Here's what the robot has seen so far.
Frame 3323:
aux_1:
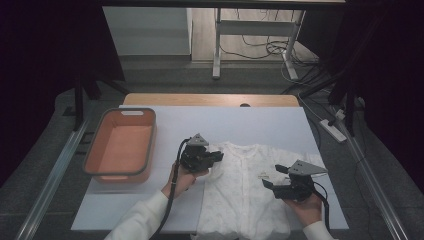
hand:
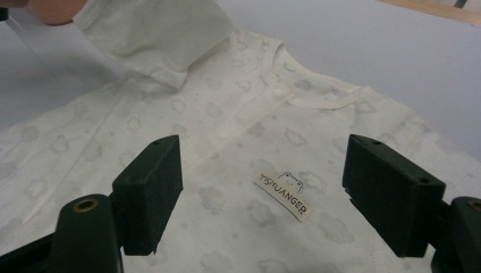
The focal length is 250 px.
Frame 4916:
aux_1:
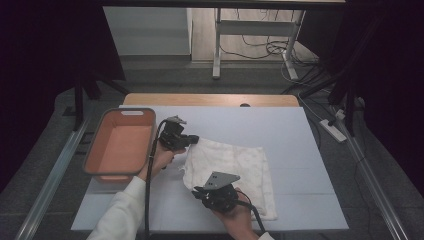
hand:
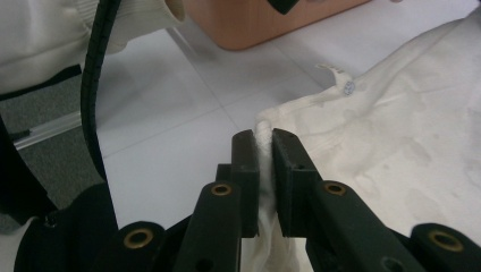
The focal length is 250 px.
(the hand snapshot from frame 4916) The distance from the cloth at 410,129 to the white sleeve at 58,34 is 29 cm.
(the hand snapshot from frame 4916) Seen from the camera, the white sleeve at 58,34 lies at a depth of 20 cm.
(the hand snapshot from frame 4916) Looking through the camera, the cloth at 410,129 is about 19 cm away.
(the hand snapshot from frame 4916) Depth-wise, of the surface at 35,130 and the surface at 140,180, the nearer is the surface at 140,180.
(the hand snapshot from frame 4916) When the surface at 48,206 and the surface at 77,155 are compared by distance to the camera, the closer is the surface at 48,206.
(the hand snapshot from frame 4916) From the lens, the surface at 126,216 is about 17 cm away.
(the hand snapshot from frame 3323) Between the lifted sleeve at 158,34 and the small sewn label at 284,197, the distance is 18 cm.
